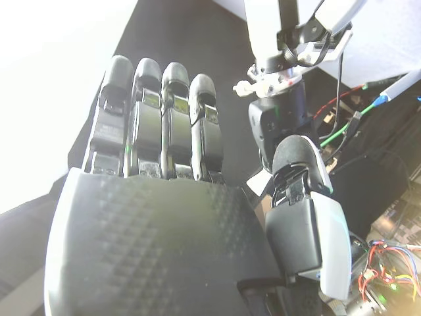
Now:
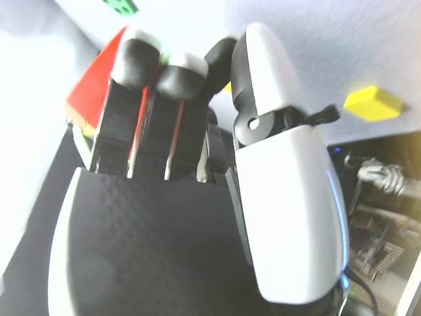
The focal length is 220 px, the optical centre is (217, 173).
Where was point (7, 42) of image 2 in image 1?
out of view
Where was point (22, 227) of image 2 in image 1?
[86, 112]
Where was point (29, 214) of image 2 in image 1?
[93, 101]
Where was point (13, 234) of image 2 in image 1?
[78, 116]
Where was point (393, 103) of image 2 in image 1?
out of view
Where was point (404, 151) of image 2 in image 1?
out of view
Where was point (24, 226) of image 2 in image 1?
[87, 112]
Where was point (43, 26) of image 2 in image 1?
out of view
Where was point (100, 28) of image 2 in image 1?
out of view
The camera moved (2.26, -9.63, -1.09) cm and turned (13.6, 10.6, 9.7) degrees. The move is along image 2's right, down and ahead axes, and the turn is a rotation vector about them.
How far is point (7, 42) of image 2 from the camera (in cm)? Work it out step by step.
Same point in image 1: out of view, so can't triangulate
Estimated depth ≈ 35.6 cm
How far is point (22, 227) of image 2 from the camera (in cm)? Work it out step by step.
Same point in image 1: (86, 112)
Lens distortion: too large to triangulate
Estimated depth ≈ 52.4 cm
